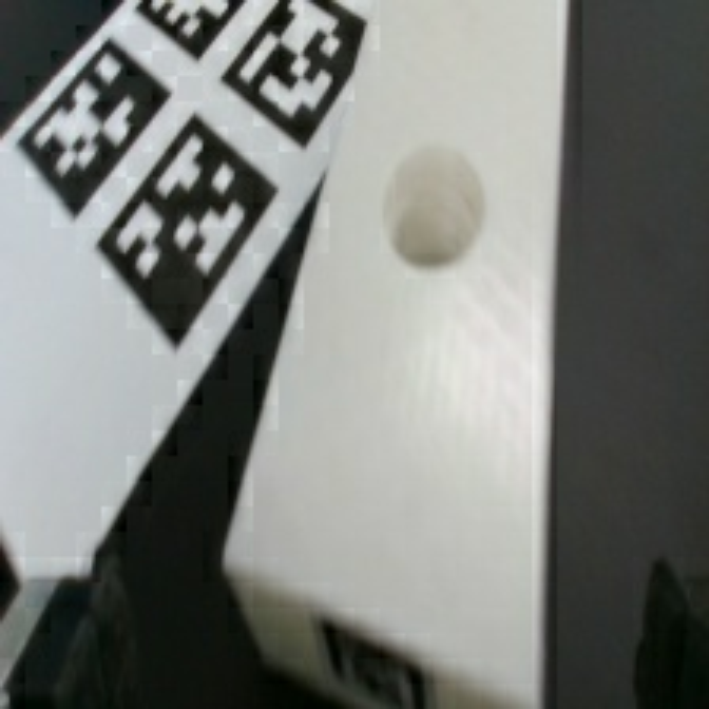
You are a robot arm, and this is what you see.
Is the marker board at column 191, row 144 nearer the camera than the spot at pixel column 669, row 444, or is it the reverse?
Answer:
the spot at pixel column 669, row 444
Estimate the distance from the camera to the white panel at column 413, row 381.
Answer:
That's 4.1 inches.
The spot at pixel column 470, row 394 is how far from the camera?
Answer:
Close to 4.0 inches.
